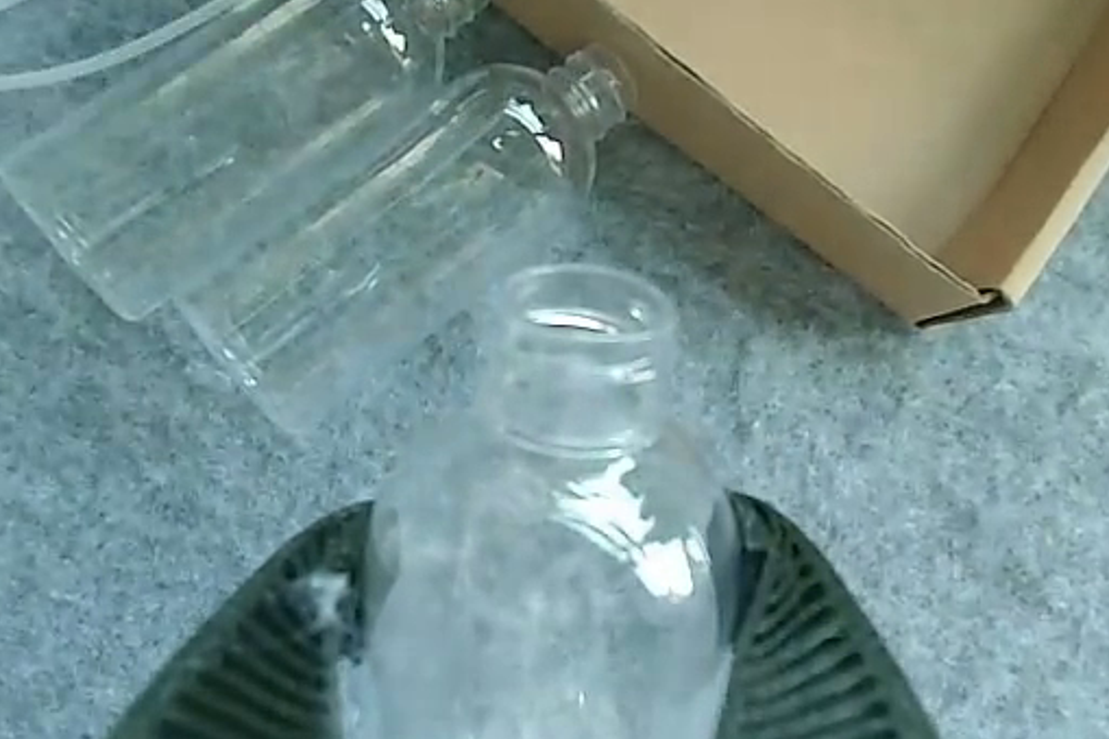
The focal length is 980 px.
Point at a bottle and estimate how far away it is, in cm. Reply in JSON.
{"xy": [166, 179], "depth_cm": 23.1}
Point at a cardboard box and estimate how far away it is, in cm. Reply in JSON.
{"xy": [920, 90], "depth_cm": 26.3}
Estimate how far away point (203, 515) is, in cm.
22.2
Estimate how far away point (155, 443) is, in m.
0.22
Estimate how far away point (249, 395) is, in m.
0.23
